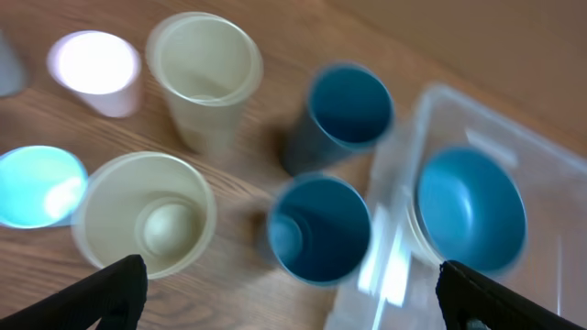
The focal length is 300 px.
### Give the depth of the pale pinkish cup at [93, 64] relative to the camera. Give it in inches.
13.0 inches

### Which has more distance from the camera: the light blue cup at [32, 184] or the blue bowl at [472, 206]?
The blue bowl

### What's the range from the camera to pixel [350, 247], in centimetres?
27.9 centimetres

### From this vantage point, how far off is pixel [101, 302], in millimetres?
74 millimetres

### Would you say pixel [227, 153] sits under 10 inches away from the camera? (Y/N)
N

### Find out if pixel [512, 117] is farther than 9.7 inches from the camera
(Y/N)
Y

